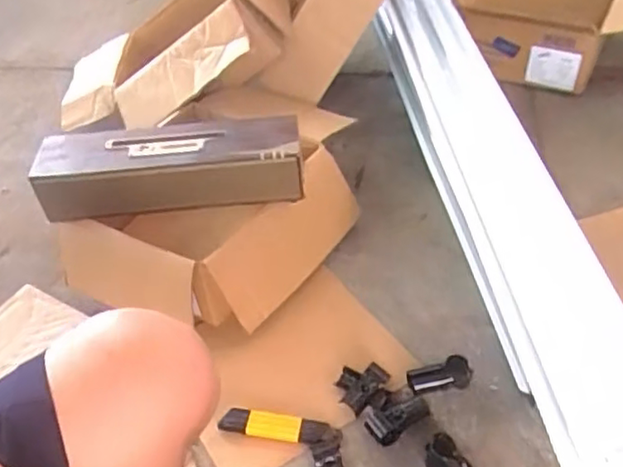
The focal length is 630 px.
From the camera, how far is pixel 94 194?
2.952 ft

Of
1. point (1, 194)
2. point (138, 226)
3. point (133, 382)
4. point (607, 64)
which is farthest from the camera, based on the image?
point (607, 64)

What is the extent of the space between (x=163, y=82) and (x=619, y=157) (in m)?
0.90

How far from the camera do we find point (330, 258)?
98.8 cm

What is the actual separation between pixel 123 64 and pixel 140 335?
124.6 cm

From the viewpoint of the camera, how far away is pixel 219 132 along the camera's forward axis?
2.954ft

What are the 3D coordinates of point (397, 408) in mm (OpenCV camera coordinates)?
(108, 221, 791)

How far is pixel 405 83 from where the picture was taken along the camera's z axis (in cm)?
133.0

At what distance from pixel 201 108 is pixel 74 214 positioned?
0.35 metres

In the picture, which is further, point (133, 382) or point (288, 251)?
point (288, 251)

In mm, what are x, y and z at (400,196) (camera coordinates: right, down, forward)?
(166, -69, 1166)

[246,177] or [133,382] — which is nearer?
[133,382]

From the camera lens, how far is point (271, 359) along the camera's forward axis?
876 mm

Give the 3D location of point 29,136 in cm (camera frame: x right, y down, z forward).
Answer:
(-64.3, -22.2, 143.1)

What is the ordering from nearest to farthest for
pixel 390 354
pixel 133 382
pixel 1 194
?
pixel 133 382
pixel 390 354
pixel 1 194

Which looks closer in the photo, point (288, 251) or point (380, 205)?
point (288, 251)

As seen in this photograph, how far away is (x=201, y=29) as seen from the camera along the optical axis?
3.900ft

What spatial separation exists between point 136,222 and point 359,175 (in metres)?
0.41

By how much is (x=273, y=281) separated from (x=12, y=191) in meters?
0.63

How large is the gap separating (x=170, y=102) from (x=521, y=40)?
30.44 inches

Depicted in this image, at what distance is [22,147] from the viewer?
1.42 metres

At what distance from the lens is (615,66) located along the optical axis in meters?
1.36

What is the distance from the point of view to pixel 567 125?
4.329ft
